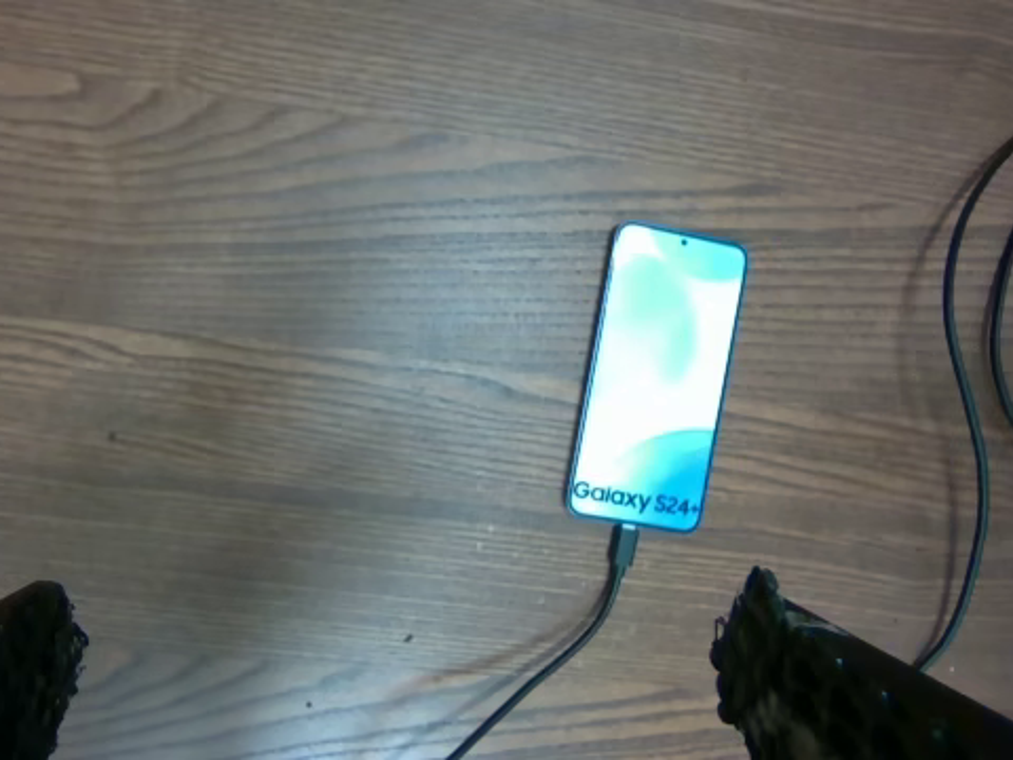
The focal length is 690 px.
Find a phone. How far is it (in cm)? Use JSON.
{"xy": [674, 271], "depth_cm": 36.4}
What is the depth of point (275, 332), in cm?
35.1
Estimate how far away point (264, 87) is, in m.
0.349
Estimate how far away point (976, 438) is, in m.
0.382
